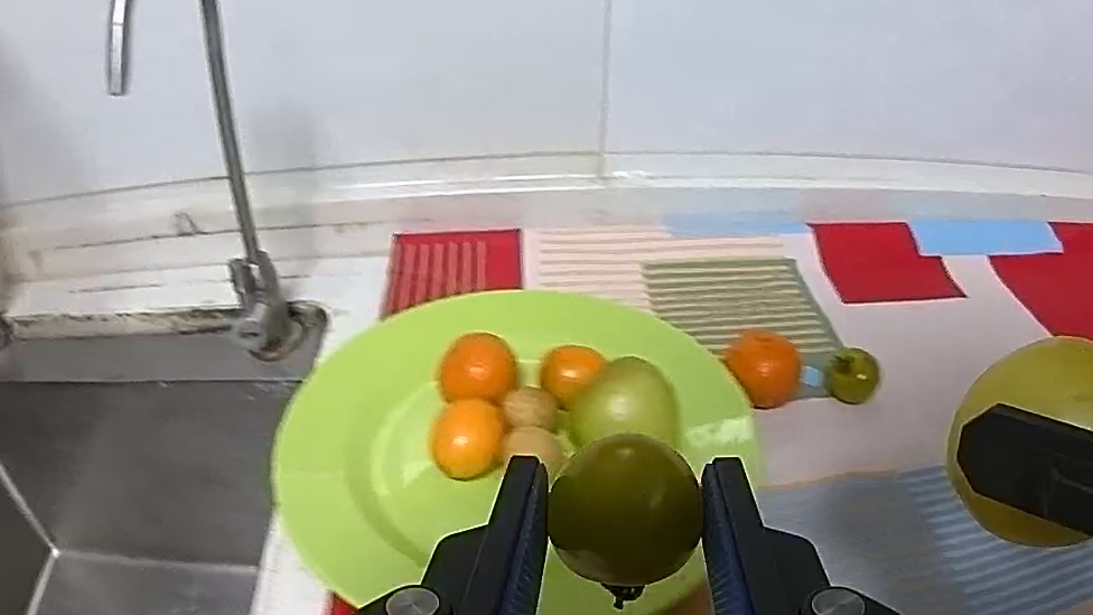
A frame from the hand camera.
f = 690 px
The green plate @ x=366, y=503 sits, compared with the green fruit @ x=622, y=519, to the left in the photo.
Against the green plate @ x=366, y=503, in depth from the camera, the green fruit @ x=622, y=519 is closer.
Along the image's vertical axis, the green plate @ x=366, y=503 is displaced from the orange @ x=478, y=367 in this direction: down.
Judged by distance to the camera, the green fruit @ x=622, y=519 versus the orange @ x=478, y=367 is closer.
